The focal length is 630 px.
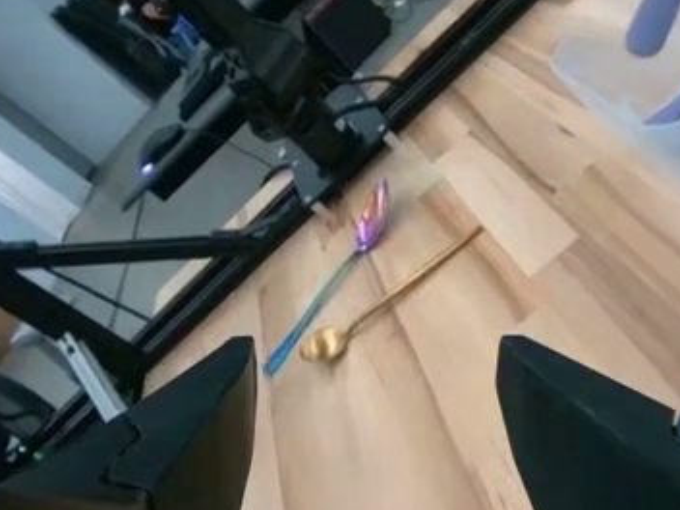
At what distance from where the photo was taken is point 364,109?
697 millimetres

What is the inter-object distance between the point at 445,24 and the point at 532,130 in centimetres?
30.9

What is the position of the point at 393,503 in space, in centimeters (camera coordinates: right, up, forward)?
(3.2, -14.9, 37.7)

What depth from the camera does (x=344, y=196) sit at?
26.59 inches

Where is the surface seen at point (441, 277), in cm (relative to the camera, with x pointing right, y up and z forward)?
(7.6, -1.7, 47.7)

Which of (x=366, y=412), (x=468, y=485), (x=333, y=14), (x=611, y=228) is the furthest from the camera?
(x=333, y=14)

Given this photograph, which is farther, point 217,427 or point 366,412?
point 366,412

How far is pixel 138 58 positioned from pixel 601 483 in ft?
18.222

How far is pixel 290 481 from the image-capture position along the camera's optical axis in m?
0.455

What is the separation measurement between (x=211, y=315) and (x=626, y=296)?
497mm

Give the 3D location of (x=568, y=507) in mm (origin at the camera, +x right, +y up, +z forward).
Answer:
(30, -34, 84)

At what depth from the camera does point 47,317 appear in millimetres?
701

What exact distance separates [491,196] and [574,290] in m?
0.134

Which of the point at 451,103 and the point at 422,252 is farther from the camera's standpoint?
the point at 451,103

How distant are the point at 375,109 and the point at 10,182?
16.451 ft

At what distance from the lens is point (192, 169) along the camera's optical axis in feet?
3.738

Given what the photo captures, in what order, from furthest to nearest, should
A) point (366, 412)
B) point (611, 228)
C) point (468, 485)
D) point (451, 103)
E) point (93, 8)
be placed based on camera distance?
1. point (93, 8)
2. point (451, 103)
3. point (366, 412)
4. point (611, 228)
5. point (468, 485)

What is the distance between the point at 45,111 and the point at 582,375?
19.292ft

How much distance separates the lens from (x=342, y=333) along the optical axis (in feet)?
1.686

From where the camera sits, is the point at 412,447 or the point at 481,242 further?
the point at 481,242

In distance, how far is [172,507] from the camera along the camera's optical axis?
0.203 feet

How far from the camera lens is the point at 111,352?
0.741 metres

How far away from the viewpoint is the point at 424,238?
1.719 ft
